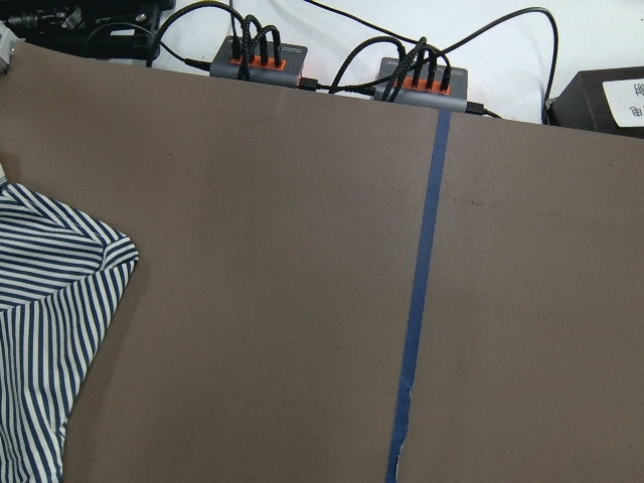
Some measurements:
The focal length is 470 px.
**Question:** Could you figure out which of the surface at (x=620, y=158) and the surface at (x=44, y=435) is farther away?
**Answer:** The surface at (x=620, y=158) is more distant.

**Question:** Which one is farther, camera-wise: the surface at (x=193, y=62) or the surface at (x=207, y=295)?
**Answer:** That's the surface at (x=193, y=62).

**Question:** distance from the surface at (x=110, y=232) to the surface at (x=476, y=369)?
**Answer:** Just about 11.4 inches.

